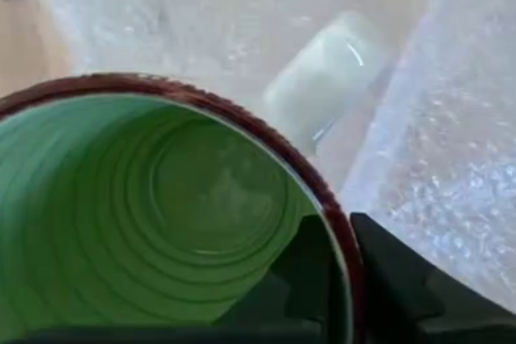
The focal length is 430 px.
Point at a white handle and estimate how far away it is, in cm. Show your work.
Location: (359, 61)
Endpoints: (298, 53), (352, 102)
Size in the image = √((352 - 298)² + (102 - 53)²) = 73 px
True size ≈ 4.5 cm
Depth = focal length × true size / size in the image = 430 × 4.5 / 73 = 26.5 cm
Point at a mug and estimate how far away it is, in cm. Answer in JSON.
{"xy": [101, 206], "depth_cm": 12.4}
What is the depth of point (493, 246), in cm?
23.7
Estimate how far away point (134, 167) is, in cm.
12.9
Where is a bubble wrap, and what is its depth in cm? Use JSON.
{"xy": [461, 179], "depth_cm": 24.5}
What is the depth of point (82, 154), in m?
0.112
